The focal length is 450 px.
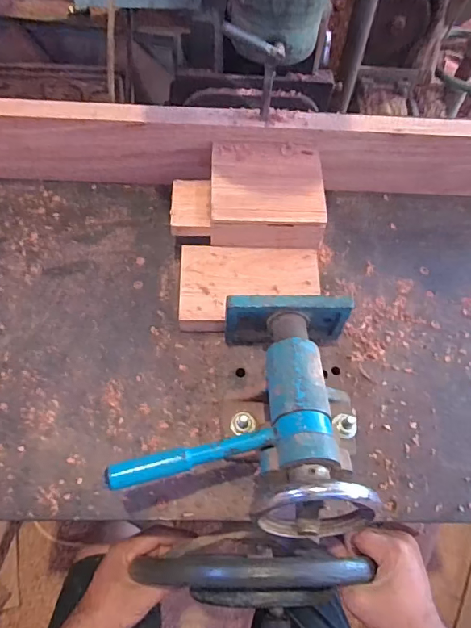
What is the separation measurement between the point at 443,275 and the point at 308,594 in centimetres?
38.7

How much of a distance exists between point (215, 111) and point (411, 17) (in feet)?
2.613

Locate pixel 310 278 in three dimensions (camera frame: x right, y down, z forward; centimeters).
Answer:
(8.5, -4.1, 51.8)

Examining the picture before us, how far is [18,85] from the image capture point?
3.332ft

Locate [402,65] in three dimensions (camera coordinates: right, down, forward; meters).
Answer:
(0.413, -0.612, 1.122)

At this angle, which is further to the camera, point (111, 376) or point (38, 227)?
point (38, 227)

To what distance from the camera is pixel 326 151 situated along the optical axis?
1.789 ft

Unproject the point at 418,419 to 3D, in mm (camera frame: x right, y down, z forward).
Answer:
(191, 110, 474)

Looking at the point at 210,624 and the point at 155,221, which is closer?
the point at 155,221

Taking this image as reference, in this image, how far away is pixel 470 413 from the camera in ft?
1.572

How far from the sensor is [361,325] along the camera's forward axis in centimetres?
52.2

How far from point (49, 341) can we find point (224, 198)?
250 millimetres

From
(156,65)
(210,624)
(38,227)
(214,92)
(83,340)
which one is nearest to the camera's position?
(83,340)

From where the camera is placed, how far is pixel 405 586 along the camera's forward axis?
39.8 cm

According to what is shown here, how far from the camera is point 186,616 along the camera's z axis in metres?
0.970

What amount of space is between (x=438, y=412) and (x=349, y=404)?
9.7 cm

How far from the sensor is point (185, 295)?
50.3 centimetres

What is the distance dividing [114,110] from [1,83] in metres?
0.668

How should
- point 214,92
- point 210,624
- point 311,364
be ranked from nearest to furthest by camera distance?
point 311,364
point 214,92
point 210,624

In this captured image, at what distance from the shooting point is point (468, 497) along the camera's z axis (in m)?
0.441

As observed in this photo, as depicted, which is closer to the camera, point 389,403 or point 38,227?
point 389,403

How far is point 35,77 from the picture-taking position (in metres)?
1.014

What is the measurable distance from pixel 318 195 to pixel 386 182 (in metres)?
0.141
